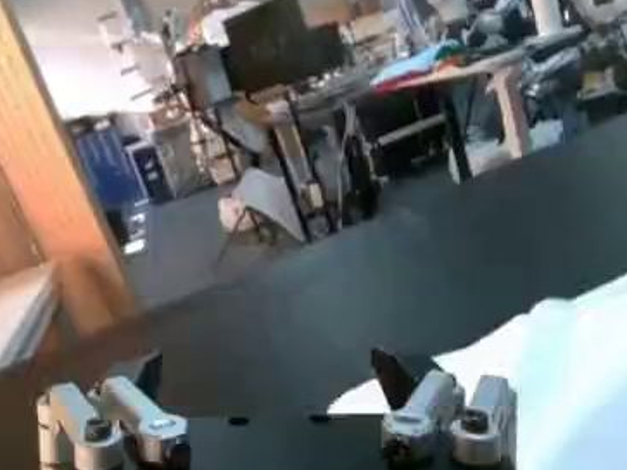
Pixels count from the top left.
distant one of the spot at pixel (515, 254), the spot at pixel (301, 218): The spot at pixel (301, 218)
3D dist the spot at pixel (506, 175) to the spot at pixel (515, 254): 0.2 m
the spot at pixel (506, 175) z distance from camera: 0.6 m
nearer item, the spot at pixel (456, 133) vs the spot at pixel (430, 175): The spot at pixel (456, 133)
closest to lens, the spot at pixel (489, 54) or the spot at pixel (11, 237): The spot at pixel (11, 237)
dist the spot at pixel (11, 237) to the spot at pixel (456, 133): 2.0 m
